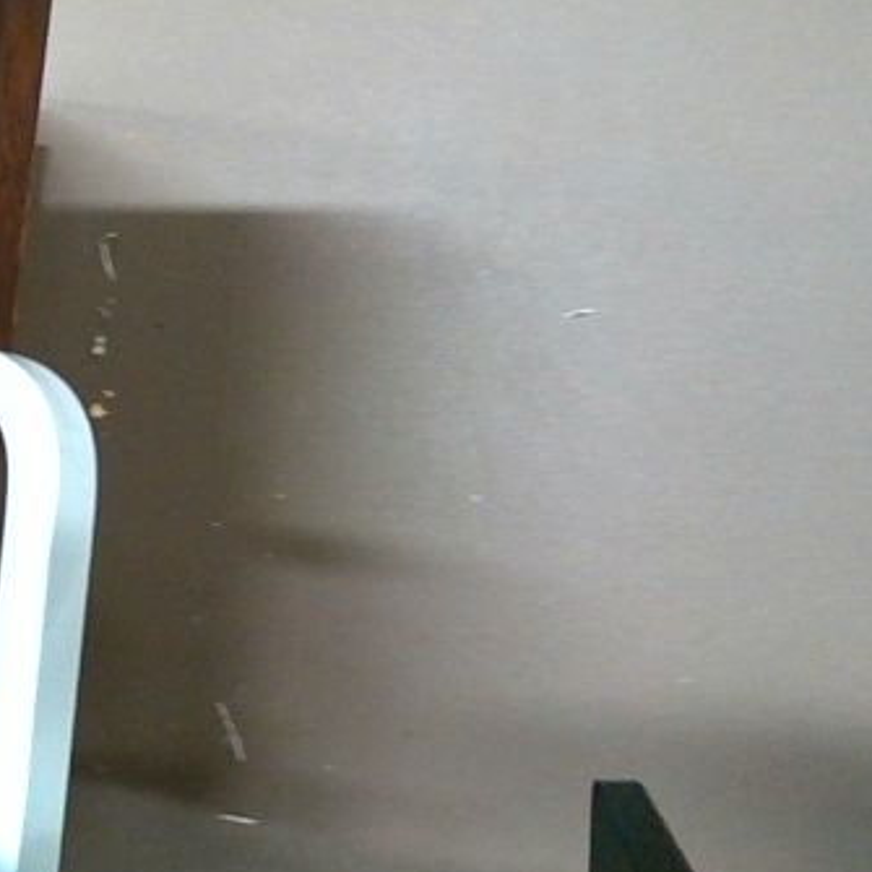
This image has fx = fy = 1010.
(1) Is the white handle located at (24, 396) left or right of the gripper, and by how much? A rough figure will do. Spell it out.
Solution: left by four centimetres
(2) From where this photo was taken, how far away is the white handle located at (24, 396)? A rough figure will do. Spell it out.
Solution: fourteen centimetres
